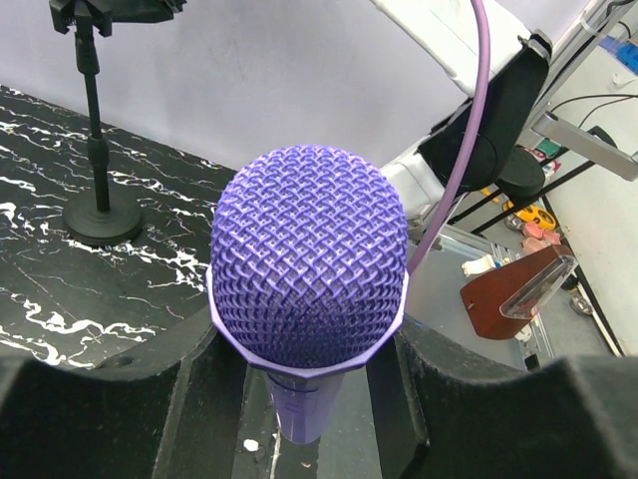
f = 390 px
<question>How far is point x=532, y=138 from me, looking through this camera, in meters? No need to be exact.</question>
<answer>0.67 meters</answer>
<question>Point x=189, y=186: more than 1 meter from the lens or not?</question>
<answer>No</answer>
<question>Does point x=462, y=222 lie farther from the camera than point x=46, y=327?</question>
<answer>Yes</answer>
<question>What is the depth value of point x=286, y=368, in meters? No need to be exact.</question>
<answer>0.09 meters</answer>
<question>Estimate the camera's range to point x=234, y=239. Give it in meters. No need to be exact.</question>
<answer>0.08 meters</answer>
<question>Tell me if point x=523, y=87 is nearer to the camera than 0.7 meters.</question>
<answer>Yes</answer>
